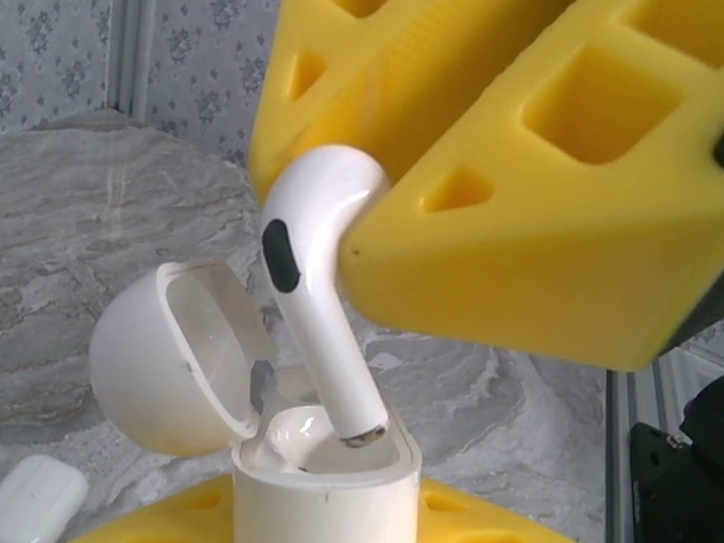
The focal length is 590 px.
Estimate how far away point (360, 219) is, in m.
0.063
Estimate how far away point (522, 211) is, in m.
0.054
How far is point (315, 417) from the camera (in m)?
0.066
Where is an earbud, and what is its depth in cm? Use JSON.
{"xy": [332, 182], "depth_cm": 6.3}
